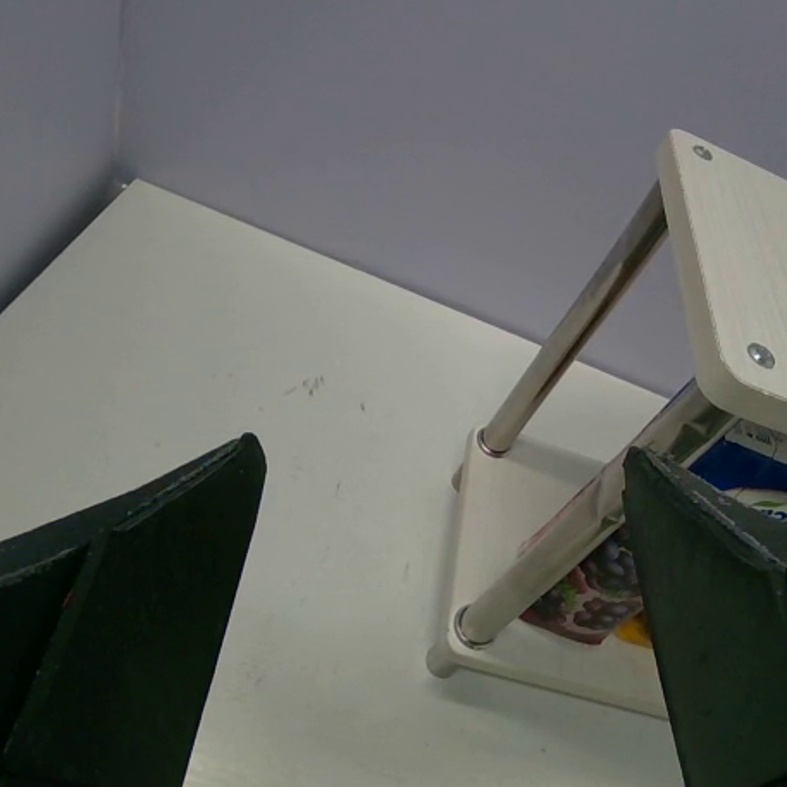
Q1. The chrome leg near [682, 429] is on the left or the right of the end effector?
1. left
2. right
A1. 2

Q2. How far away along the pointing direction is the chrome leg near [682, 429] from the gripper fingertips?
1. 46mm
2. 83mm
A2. 2

